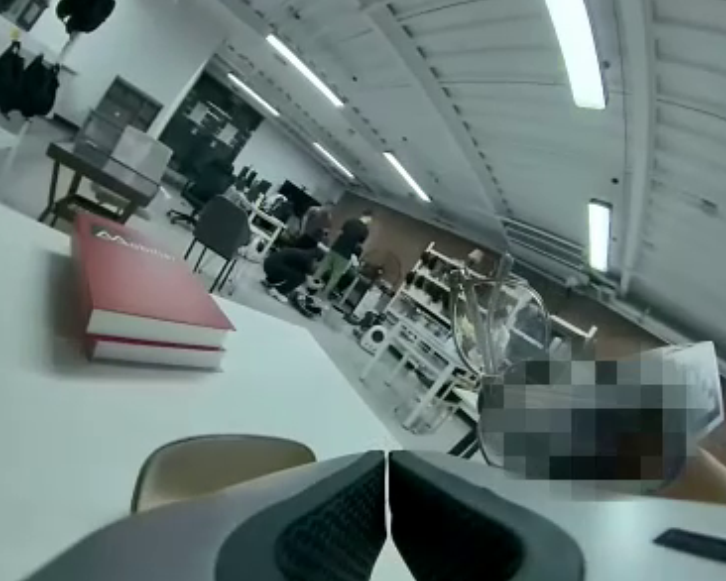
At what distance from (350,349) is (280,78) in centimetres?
421.0

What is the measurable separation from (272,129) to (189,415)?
5.10m

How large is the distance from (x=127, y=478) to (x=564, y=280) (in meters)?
4.55

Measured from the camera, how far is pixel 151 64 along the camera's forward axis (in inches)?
117.28

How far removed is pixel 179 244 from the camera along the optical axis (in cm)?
297.0

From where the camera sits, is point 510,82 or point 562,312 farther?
point 562,312

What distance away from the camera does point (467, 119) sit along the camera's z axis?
2.89 m

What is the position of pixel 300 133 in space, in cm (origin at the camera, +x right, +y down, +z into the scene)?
(-103.7, -257.2, 460.3)

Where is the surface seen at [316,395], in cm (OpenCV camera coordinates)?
(-8.1, 17.9, 49.0)

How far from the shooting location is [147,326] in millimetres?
273

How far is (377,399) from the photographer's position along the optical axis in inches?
105.10

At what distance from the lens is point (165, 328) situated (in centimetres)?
29.0

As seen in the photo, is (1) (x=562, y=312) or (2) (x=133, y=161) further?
(1) (x=562, y=312)

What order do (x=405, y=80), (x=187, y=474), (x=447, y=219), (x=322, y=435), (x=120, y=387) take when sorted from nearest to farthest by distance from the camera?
(x=187, y=474), (x=120, y=387), (x=322, y=435), (x=405, y=80), (x=447, y=219)

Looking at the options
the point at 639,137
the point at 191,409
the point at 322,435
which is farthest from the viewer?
the point at 639,137

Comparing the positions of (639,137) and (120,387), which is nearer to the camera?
(120,387)

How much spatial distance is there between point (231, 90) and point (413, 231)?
3.65 meters

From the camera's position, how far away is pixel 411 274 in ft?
14.45

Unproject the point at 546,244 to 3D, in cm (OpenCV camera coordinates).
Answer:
(247.6, -64.3, 364.0)

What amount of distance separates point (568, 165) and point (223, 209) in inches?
120.93

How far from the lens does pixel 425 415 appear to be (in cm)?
273.7

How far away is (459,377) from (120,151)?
3390 mm

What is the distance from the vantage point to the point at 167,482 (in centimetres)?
15.7
